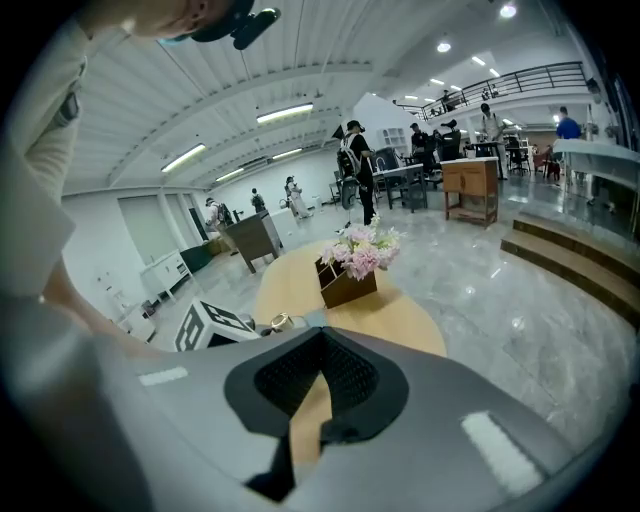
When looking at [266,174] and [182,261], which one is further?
[266,174]

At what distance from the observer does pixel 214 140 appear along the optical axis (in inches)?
99.78

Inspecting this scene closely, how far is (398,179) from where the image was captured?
286.8cm

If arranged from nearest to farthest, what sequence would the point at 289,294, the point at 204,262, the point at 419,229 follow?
the point at 289,294, the point at 419,229, the point at 204,262

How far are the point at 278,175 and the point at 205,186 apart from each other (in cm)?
268.5

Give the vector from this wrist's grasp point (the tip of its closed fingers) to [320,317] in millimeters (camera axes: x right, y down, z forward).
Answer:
(2, 119, 288)

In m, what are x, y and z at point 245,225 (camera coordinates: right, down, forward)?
(-0.943, -0.358, 1.723)

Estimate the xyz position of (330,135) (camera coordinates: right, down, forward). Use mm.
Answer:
(274, -3944, 4237)

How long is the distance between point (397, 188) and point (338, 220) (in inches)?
51.98

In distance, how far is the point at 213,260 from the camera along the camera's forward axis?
3.644m

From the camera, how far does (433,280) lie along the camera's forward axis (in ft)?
2.962

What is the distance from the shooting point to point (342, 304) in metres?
0.422

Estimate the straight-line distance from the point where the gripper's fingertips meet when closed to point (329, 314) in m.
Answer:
0.316

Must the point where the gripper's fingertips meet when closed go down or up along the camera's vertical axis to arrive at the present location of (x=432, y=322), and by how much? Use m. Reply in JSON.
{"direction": "down", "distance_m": 0.098}

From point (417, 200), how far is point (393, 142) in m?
2.824

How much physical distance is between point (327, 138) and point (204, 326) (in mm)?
5819

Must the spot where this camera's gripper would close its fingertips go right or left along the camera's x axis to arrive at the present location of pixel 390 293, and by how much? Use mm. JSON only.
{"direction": "right", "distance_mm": 201}

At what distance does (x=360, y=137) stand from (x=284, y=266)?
186.0 cm

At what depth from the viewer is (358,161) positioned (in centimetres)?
167.5

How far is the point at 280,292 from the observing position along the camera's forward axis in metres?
0.581

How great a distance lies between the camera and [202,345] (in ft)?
0.332

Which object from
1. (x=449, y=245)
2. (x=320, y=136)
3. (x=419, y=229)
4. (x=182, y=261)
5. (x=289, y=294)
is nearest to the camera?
(x=289, y=294)

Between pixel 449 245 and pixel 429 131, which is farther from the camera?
pixel 429 131

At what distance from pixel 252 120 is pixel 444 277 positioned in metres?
4.194

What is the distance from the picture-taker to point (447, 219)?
159.7 cm

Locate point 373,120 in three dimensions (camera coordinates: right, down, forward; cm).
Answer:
(142.5, -373.2, 326.0)

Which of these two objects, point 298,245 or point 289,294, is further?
point 298,245
